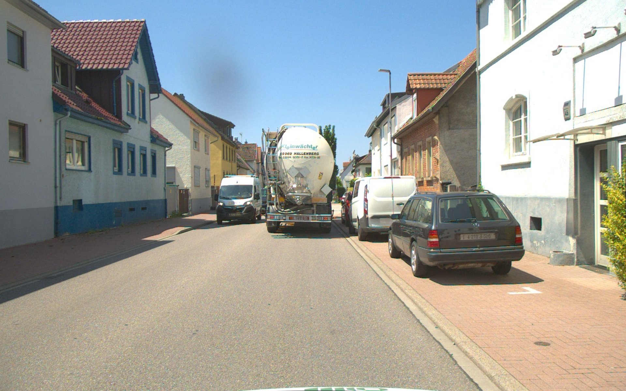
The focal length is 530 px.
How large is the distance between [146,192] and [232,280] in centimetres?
2014

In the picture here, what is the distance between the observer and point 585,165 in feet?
33.4

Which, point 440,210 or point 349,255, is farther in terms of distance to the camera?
point 349,255

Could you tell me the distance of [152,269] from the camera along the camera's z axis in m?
11.0

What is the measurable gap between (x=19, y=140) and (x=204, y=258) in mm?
7880

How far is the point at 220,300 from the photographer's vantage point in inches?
294

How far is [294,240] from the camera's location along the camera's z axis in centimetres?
1708

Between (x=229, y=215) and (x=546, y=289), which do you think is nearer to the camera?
(x=546, y=289)

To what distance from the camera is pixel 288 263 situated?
11.4 m

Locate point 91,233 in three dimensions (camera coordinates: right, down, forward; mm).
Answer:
(-8697, 1490, 20174)

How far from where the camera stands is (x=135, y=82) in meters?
26.4

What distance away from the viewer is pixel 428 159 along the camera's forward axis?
23.8 metres

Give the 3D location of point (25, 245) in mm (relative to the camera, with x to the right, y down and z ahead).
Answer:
(-8709, 1499, 15653)

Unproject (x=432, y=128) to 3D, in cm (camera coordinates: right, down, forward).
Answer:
(493, -263, 2266)

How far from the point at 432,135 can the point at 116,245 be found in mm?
13501

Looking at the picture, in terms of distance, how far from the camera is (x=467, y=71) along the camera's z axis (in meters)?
20.6

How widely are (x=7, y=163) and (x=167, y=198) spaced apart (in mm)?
18448

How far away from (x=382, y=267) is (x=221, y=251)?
4960 mm

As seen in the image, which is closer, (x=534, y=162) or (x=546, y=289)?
(x=546, y=289)

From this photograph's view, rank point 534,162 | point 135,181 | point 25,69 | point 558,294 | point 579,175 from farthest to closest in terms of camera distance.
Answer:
point 135,181 > point 25,69 > point 534,162 > point 579,175 > point 558,294

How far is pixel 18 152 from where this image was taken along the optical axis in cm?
1604

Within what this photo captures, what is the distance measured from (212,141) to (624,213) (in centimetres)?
4908

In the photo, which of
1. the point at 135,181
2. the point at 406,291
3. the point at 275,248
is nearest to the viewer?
the point at 406,291
